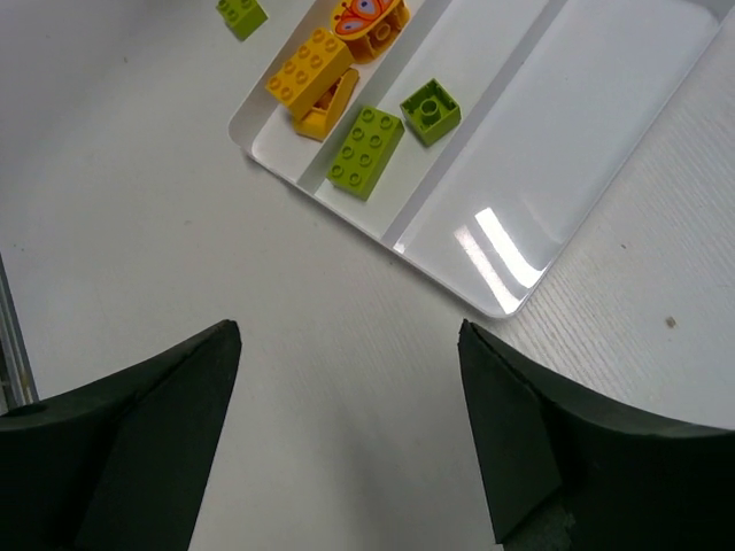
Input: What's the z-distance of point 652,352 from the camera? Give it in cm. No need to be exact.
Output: 28 cm
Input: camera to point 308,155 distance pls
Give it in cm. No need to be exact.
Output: 37 cm
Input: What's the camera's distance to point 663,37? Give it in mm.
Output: 309 mm
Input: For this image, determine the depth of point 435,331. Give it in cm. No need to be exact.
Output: 32 cm
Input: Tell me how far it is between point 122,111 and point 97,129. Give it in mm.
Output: 33 mm
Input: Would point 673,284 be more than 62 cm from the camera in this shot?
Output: nope
